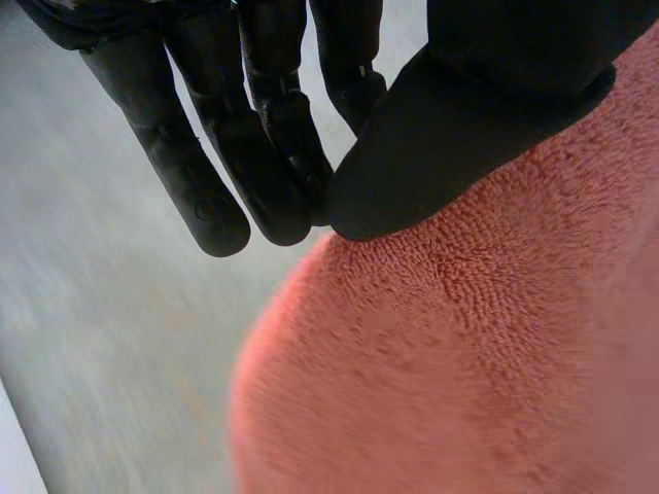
Could you estimate how far the spot at (80, 472) is from the camera in m? Number only.
0.565

Could you estimate how far the spot at (38, 329) is from the camera in m? Number only.
0.669

Could you estimate how far the spot at (103, 171) is from the camera in m? Number only.
0.798

Could you estimate how far the spot at (148, 464) is from the camera in m? Number only.
0.560

Could you estimate how far the spot at (114, 154) is from the camera in m? Number only.
0.812

Could you estimate how far the spot at (226, 302) is from the camera in m? Number only.
0.649

Where along the depth axis is the spot at (111, 467), counting from the camera in m? Number only.
0.564

